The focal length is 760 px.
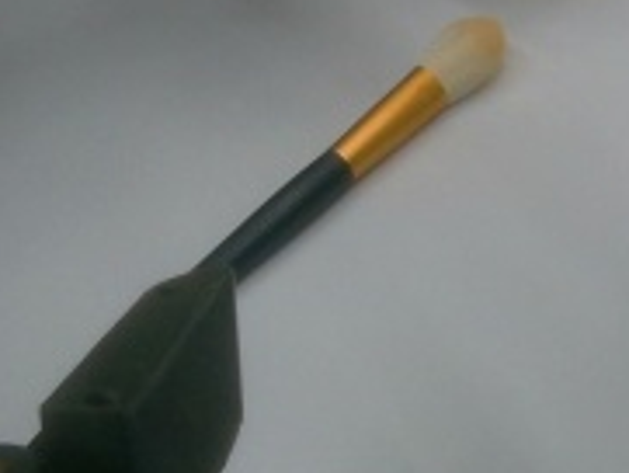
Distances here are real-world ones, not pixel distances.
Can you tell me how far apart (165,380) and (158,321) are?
12 millimetres

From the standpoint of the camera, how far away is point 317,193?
229 mm

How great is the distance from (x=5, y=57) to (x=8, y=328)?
140 millimetres

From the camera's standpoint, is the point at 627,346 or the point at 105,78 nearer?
the point at 627,346

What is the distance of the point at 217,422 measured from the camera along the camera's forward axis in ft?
0.298

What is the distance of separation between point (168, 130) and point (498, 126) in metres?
0.114

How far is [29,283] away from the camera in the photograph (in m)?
0.236

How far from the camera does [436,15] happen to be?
0.291 metres

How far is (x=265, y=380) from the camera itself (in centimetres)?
19.7

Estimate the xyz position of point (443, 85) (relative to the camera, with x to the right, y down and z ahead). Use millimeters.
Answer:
(43, -50, 247)

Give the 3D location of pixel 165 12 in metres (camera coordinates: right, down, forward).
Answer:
(-0.060, -0.092, 0.323)

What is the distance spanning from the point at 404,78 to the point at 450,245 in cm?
6.5

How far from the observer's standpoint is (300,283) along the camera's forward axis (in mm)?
216

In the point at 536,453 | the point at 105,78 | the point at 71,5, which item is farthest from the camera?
the point at 71,5

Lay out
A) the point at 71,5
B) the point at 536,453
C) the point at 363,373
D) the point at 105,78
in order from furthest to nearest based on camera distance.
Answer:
the point at 71,5 → the point at 105,78 → the point at 363,373 → the point at 536,453

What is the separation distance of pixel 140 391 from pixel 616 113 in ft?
0.693

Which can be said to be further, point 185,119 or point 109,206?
point 185,119

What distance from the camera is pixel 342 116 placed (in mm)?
261

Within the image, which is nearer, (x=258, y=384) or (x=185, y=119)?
(x=258, y=384)

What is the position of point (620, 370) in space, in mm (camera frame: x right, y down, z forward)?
(76, 33, 179)

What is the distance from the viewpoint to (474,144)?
24.1cm

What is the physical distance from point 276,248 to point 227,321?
0.418 feet

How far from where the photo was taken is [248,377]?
0.199 metres
